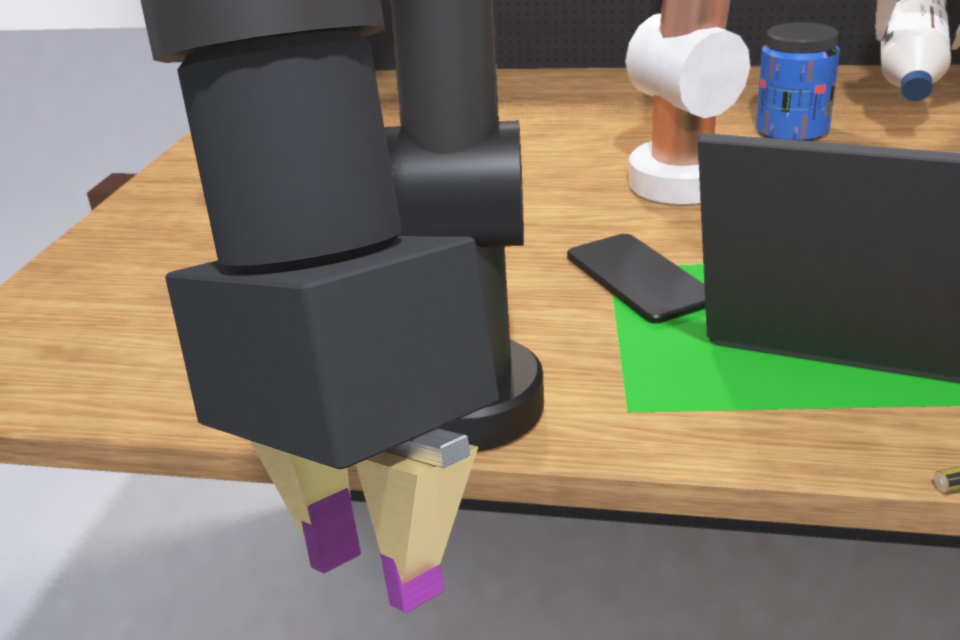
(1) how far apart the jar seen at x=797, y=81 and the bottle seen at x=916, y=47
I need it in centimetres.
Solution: 12.1
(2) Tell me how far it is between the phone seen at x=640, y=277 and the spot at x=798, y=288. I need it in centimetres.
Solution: 18.7
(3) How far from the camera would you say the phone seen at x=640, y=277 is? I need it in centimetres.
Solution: 83.3
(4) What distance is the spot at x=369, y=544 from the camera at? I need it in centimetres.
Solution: 181.7
